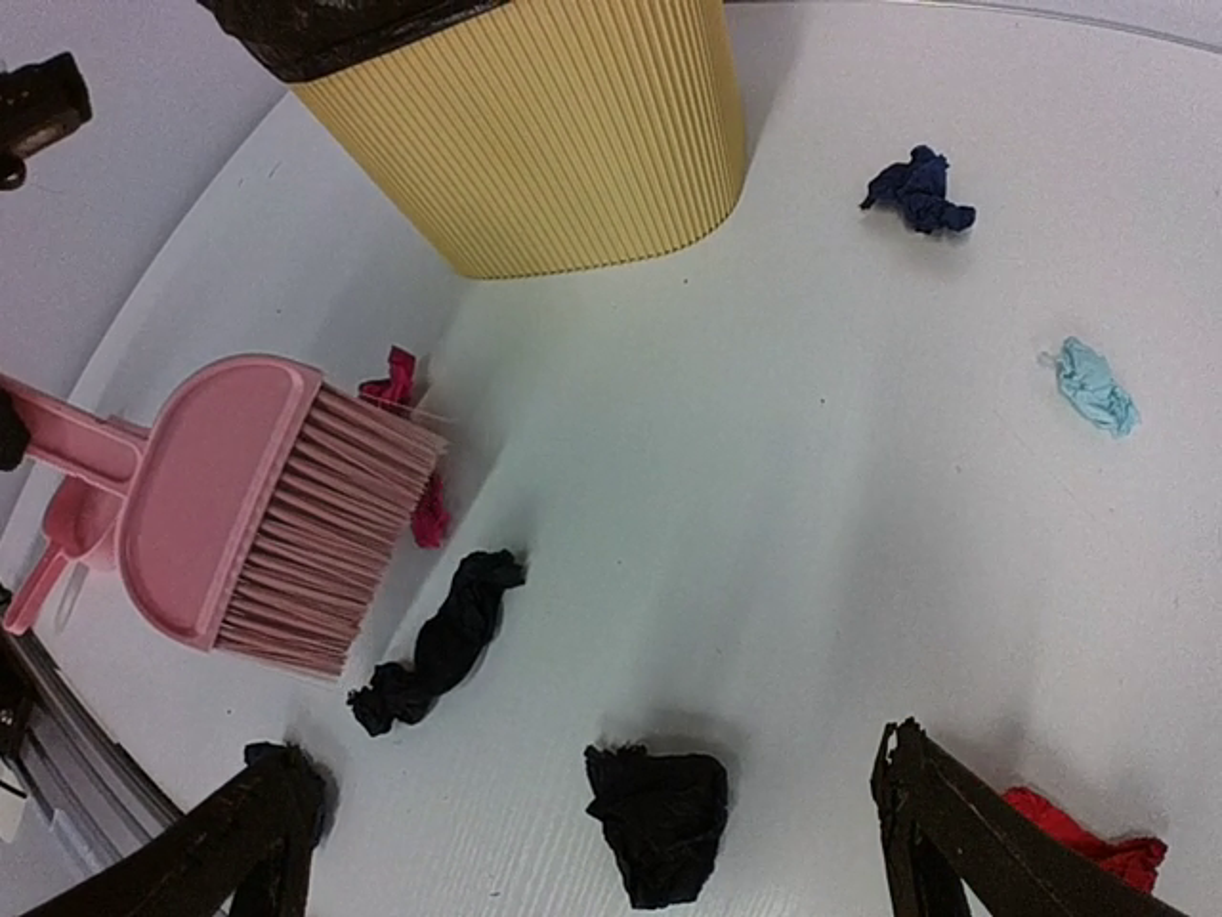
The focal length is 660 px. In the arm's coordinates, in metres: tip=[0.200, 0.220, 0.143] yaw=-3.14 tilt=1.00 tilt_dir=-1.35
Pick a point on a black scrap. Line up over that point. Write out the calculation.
Black scrap: pixel (659, 807)
Where the gripper would land: (723, 786)
Gap right in the image ≈ -0.022 m
Gap up in the image ≈ -0.006 m
Image right, in the arm's axes = (cos(yaw), sin(yaw)) = (cos(-3.14), sin(-3.14)) = (-1.000, -0.002)
Image up, in the arm's axes = (-sin(yaw), cos(yaw)) = (0.002, -1.000)
Move = gap right × image right + gap up × image up = -0.022 × (-1.000, -0.002) + (-0.006) × (0.002, -1.000) = (0.022, 0.006) m
New position = tip + move = (0.200, 0.220) + (0.022, 0.006) = (0.222, 0.226) m
Length of the move = √(0.022² + 0.006²) = 0.023 m
Lined up before moving (within 0.02 m)? 0.023 ≥ 0.02, so no
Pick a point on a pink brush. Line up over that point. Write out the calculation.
Pink brush: pixel (270, 488)
Where the gripper would land: (723, 786)
Gap right in the image ≈ -0.142 m
Gap up in the image ≈ 0.100 m
Image right, in the arm's axes = (cos(yaw), sin(yaw)) = (cos(-3.14), sin(-3.14)) = (-1.000, -0.002)
Image up, in the arm's axes = (-sin(yaw), cos(yaw)) = (0.002, -1.000)
Move = gap right × image right + gap up × image up = -0.142 × (-1.000, -0.002) + 0.100 × (0.002, -1.000) = (0.142, -0.100) m
New position = tip + move = (0.200, 0.220) + (0.142, -0.100) = (0.342, 0.120) m
Length of the move = √(0.142² + (-0.100)²) = 0.174 m
Lined up before moving (within 0.02 m)? 0.174 ≥ 0.02, so no
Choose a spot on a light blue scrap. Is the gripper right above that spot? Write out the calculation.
Light blue scrap: pixel (1096, 396)
Where the gripper would land: (723, 786)
Gap right in the image ≈ 0.176 m
Gap up in the image ≈ 0.126 m
Image right, in the arm's axes = (cos(yaw), sin(yaw)) = (cos(-3.14), sin(-3.14)) = (-1.000, -0.002)
Image up, in the arm's axes = (-sin(yaw), cos(yaw)) = (0.002, -1.000)
Move = gap right × image right + gap up × image up = 0.176 × (-1.000, -0.002) + 0.126 × (0.002, -1.000) = (-0.176, -0.126) m
New position = tip + move = (0.200, 0.220) + (-0.176, -0.126) = (0.024, 0.094) m
Length of the move = √((-0.176)² + (-0.126)²) = 0.216 m
Lined up (within 0.02 m)? 0.216 ≥ 0.02, so no
